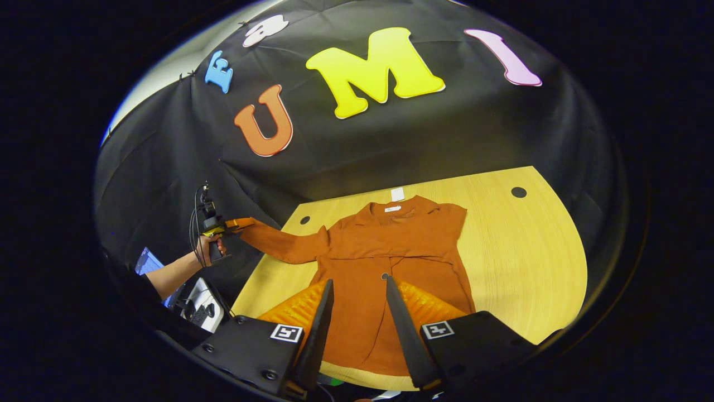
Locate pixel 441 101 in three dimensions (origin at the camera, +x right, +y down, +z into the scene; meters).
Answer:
(0.253, -0.358, 0.413)

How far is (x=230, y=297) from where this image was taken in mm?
848

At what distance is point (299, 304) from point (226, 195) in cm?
98.0

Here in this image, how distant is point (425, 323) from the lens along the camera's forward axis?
0.07 meters

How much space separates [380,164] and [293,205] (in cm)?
54.1

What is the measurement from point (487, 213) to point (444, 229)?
154mm

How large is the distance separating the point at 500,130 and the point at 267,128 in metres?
0.87

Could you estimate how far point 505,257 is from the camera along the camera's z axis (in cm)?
30.3

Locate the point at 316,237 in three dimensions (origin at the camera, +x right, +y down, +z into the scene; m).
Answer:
(-0.155, 0.134, 0.653)

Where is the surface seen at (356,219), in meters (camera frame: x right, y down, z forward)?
(-0.006, 0.056, 0.648)

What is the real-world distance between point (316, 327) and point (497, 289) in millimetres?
394

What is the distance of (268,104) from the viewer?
1.718ft

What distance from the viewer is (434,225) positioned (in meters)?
0.48

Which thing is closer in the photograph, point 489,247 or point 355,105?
point 489,247

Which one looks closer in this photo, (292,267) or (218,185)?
(292,267)

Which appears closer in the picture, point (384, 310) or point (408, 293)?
point (408, 293)

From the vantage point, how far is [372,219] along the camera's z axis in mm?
611

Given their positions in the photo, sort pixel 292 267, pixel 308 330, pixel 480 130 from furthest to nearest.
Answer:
1. pixel 292 267
2. pixel 480 130
3. pixel 308 330

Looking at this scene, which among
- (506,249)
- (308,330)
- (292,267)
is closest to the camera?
(308,330)

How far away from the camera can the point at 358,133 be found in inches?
22.45

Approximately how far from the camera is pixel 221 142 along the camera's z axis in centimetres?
65.0

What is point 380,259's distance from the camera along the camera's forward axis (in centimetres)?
47.2

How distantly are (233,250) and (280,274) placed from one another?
66.9 centimetres
